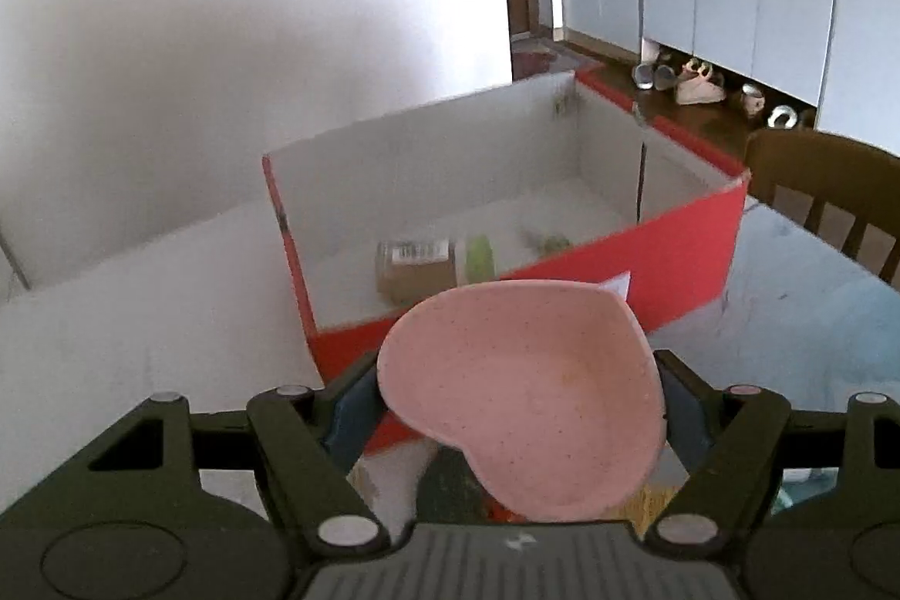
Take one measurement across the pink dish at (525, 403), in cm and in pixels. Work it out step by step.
Actual span ≈ 6.4 cm
Opposite edges: (388, 406), (663, 396)
Span in the image = √((663 - 388)² + (406 - 396)²) = 275 px
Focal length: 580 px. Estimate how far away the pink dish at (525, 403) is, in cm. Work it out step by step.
Depth = focal length · actual span / span in the image = 580 · 6.4 / 275 = 13.5 cm
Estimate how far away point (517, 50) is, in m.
2.887
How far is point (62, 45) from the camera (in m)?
0.797
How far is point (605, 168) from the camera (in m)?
0.491
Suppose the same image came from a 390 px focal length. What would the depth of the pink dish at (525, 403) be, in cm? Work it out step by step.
Depth = focal length · actual span / span in the image = 390 · 6.4 / 275 = 9.1 cm
